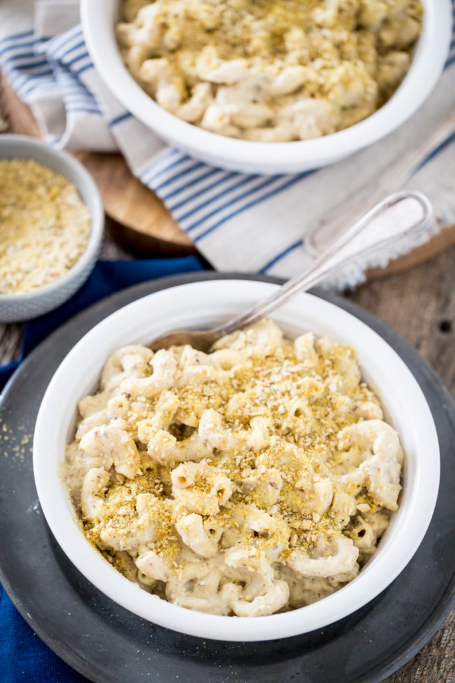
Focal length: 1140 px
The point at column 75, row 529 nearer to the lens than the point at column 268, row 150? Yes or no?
Yes.
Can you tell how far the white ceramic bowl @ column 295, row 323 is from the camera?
About 51.7 cm.
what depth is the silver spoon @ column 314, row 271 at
About 50.9 cm.
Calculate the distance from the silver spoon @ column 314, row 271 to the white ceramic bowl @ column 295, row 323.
About 2.6 cm.
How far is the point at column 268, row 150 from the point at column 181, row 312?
About 9.7 cm.
